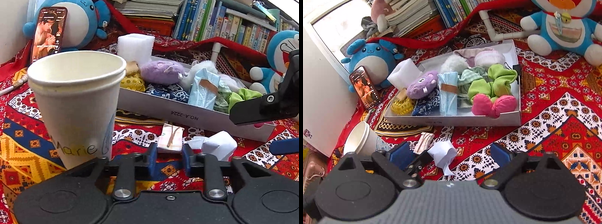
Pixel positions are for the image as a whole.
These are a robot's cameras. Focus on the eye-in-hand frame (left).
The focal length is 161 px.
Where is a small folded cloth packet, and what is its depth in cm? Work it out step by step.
Position in the image: (171, 138)
Opposite edges: (159, 138), (182, 138)
Size in pixels = 182 - 159 = 23 px
Physical size ~ 2.5 cm
Distance = focal length * physical size / size in pixels = 161 * 2.5 / 23 = 17.5 cm
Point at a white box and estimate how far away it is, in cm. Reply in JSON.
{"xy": [163, 108], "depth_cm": 21.3}
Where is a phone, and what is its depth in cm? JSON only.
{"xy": [49, 33], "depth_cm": 26.7}
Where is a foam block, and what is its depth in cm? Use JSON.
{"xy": [135, 46], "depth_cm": 24.3}
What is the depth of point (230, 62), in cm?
50.0
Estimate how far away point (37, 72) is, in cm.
8.3
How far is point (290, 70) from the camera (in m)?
0.060
